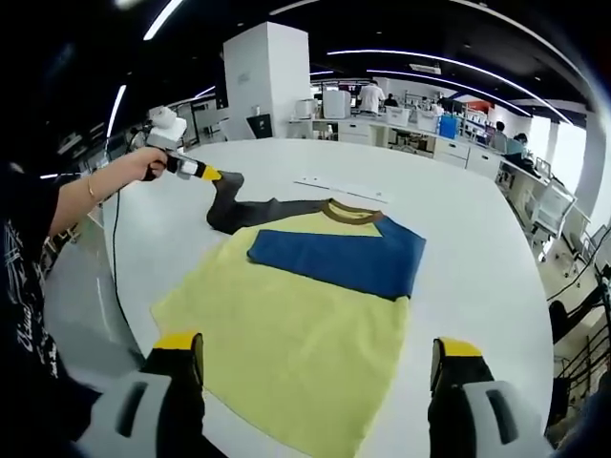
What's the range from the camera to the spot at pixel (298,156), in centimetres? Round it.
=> Estimated at 81 centimetres.
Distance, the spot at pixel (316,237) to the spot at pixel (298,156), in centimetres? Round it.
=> roughly 58 centimetres
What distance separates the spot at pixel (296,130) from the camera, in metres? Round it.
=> Somewhere near 2.67 metres.
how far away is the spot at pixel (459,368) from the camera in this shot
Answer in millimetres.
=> Approximately 60 millimetres.
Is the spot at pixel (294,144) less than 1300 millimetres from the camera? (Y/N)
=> Y.
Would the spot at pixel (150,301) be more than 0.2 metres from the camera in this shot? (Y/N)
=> Y.
